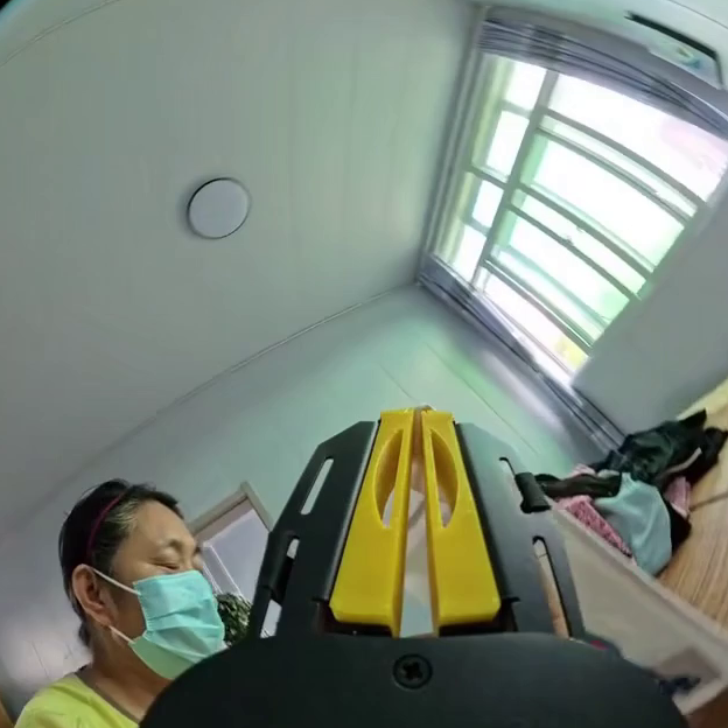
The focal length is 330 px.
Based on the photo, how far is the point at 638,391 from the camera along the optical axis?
7.036 feet

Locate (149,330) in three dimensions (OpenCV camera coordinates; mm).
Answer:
(-1745, -330, 2409)

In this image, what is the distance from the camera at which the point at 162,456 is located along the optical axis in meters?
2.861

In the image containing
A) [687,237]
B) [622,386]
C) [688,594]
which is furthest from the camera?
[622,386]

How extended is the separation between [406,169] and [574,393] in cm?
267.7

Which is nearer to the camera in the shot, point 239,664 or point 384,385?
point 239,664

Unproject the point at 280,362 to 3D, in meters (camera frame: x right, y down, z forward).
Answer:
(-0.878, -0.035, 3.431)

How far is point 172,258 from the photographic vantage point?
7.015 ft

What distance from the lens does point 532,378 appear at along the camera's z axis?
10.496ft

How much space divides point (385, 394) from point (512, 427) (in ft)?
4.288

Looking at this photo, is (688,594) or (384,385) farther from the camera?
(384,385)

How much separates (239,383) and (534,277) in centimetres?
315.5

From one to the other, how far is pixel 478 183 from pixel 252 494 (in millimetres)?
3615

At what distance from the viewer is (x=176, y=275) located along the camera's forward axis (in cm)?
226.1

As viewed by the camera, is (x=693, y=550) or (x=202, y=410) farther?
(x=202, y=410)

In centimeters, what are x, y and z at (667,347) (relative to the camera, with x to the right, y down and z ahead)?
(227.1, -24.8, 179.9)

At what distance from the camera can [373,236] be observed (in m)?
3.203

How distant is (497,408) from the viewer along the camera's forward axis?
3.062m

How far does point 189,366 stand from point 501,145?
3503 millimetres

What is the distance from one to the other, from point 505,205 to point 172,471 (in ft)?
13.141

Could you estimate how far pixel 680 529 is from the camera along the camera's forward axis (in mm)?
620

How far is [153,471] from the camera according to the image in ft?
9.094

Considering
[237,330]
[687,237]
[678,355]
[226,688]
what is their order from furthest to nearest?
[237,330] → [678,355] → [687,237] → [226,688]
